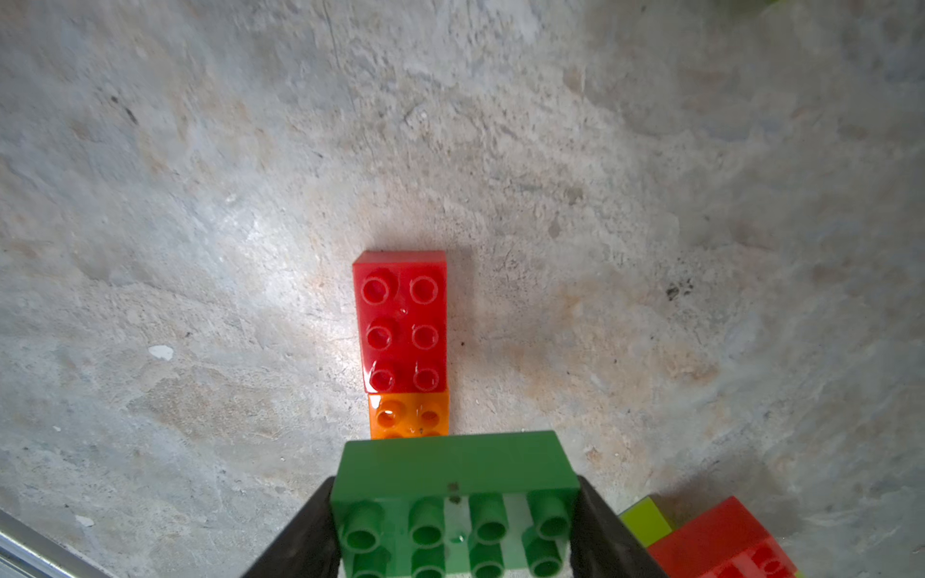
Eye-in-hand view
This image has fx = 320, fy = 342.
(1) Which way should the gripper move sideways to get away from the orange lego brick located at x=403, y=414, left or right?
Solution: right
(2) To reach where the dark green lego brick located at x=416, y=488 sits, must the orange lego brick located at x=403, y=414 move closer to the camera or farther from the camera?
Solution: closer
(3) Which vertical image direction should the gripper follow to keep its distance from the dark green lego brick located at x=416, y=488?
Solution: down
